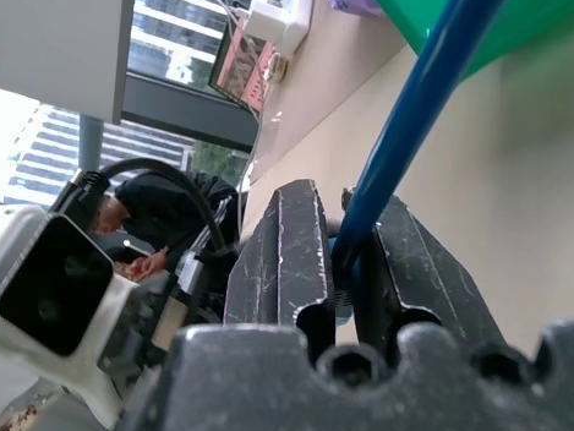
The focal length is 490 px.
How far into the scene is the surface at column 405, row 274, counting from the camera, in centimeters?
6.9 centimeters

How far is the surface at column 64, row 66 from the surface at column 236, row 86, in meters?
0.515 meters

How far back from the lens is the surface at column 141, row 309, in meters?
0.204 meters

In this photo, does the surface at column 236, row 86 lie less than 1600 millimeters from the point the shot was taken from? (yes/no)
yes

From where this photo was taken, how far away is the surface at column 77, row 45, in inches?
43.4 inches

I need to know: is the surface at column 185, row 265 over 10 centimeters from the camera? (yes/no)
yes

